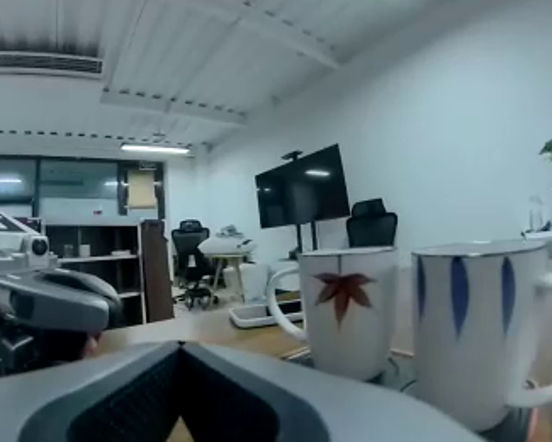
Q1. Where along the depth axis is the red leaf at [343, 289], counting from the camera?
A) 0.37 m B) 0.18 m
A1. B

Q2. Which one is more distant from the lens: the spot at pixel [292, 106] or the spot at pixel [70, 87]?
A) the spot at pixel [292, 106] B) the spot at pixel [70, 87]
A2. A

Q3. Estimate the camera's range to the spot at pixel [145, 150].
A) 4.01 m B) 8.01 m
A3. A

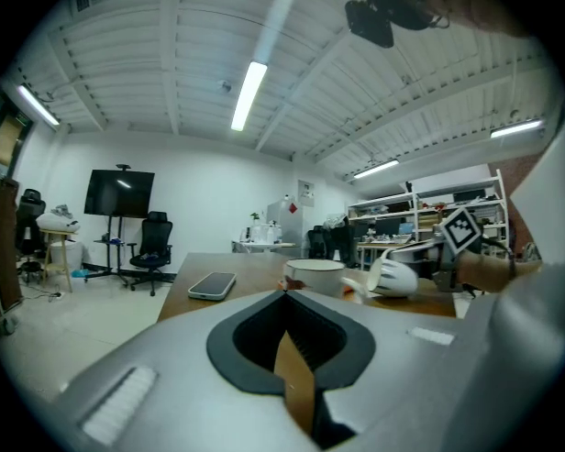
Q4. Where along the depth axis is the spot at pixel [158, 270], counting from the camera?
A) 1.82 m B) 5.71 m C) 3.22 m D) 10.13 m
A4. A

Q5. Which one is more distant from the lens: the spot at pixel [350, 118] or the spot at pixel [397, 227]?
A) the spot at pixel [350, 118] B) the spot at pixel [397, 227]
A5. B

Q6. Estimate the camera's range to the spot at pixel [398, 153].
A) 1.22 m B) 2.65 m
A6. B

